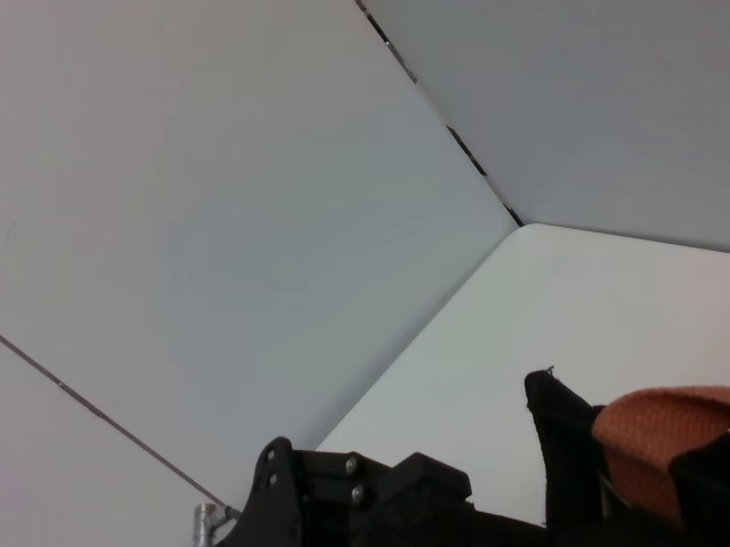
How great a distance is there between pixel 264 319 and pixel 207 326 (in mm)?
53

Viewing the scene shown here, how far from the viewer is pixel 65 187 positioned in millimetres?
556

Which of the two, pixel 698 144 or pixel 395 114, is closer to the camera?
pixel 698 144

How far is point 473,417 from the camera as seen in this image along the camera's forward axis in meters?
0.55

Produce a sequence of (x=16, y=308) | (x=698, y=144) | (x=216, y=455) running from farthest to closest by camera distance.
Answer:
(x=216, y=455)
(x=16, y=308)
(x=698, y=144)

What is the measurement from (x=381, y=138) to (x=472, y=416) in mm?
280

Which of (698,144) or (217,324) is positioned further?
(217,324)

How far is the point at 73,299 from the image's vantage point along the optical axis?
22.54 inches

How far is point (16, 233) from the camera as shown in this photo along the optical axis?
0.55 metres

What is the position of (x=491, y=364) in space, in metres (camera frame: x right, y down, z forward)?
(0.100, 0.075, 0.582)

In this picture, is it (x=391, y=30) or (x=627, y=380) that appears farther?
(x=391, y=30)

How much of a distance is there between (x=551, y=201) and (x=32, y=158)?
1.466ft

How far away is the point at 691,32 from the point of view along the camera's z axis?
1.256 ft

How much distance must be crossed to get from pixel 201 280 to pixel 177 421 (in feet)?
0.42

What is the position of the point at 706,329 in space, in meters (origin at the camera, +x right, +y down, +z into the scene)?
(0.220, 0.036, 0.461)

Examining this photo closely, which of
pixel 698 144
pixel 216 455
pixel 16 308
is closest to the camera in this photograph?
pixel 698 144

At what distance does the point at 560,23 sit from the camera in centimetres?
46.0

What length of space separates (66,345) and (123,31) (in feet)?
0.85

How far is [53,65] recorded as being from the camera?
540 millimetres

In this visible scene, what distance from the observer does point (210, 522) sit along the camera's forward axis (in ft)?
2.11

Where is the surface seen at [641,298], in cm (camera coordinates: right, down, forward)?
(20.2, 1.7, 52.4)

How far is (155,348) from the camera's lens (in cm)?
60.7

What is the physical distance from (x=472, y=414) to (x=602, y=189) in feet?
0.70
